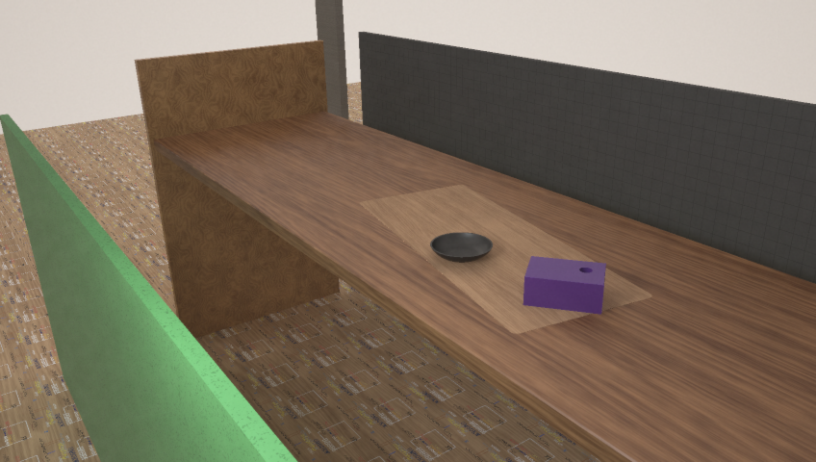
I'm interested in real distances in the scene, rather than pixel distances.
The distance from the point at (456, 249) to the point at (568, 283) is 0.258 metres.
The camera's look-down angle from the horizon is 22°.
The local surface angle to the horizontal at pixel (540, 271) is 0°.
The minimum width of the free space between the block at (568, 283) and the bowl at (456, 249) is 0.091 metres.
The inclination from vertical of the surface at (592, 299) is 0°.
